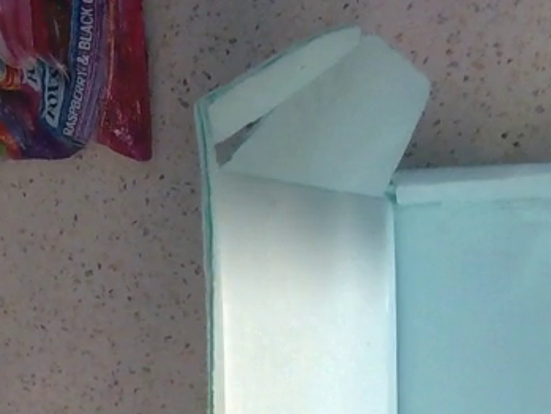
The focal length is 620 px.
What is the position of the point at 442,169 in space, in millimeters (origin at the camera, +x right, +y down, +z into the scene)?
(59, -13, 230)

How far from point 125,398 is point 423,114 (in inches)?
7.80

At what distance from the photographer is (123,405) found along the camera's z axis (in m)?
0.308

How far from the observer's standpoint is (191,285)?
0.942 feet

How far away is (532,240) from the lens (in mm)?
234

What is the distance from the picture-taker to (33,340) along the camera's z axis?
31.8 centimetres

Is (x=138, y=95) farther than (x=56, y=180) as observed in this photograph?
No

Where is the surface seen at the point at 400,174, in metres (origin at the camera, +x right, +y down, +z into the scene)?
(0.045, -0.011, 0.232)

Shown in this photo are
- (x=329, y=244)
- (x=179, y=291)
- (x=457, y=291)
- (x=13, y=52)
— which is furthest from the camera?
(x=179, y=291)

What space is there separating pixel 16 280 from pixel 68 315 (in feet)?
0.117

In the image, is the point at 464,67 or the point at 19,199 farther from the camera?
the point at 19,199

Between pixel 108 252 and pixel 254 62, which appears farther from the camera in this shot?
pixel 108 252

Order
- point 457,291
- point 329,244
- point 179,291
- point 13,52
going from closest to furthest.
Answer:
1. point 329,244
2. point 457,291
3. point 13,52
4. point 179,291

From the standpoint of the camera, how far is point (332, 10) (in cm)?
25.4

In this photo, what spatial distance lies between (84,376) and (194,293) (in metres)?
0.083

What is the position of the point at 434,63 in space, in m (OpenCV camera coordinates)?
(0.060, -0.054, 0.246)

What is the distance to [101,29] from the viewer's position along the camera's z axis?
25.2 cm

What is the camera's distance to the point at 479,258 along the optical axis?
237 millimetres

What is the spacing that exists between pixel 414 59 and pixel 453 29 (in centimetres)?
1.7

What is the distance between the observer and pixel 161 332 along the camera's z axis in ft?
0.969

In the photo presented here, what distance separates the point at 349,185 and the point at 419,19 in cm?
7.3

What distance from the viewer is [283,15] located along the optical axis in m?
0.259

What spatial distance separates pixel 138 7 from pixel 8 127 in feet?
0.274
